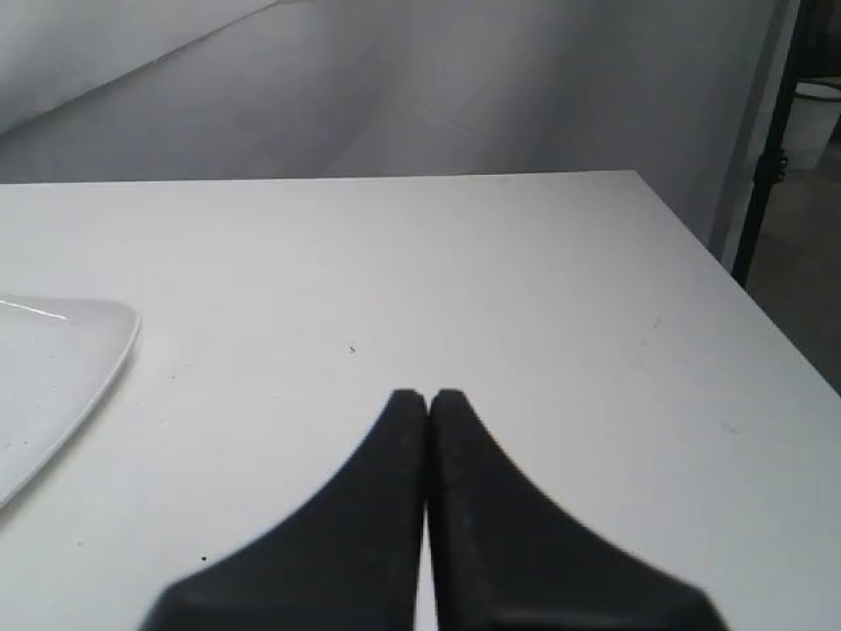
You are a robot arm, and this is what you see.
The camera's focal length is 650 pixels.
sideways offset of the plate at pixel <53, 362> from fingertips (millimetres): left 229
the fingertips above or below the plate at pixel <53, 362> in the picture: below
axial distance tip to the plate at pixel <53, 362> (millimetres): 273
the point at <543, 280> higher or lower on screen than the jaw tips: higher
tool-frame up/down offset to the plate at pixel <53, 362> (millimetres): down 114
